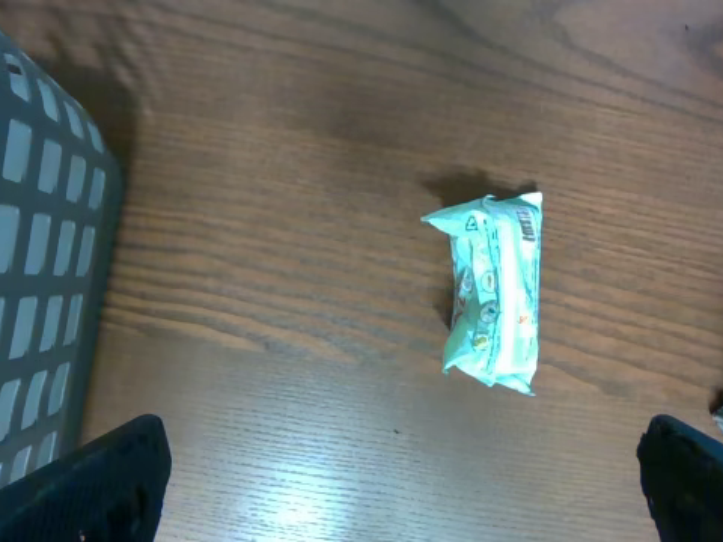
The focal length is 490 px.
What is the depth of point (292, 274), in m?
0.316
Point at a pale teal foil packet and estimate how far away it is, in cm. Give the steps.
Position in the image: (491, 226)
Opposite edges: (482, 199), (482, 381)
Size in the image = 381 - 199 = 182 px
Real size: about 10.6 cm
Distance = focal length * real size / size in the image = 490 * 10.6 / 182 = 28.5 cm
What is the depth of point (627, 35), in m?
0.337
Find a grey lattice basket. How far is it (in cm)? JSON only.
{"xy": [15, 172], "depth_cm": 18.8}
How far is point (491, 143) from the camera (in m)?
0.328
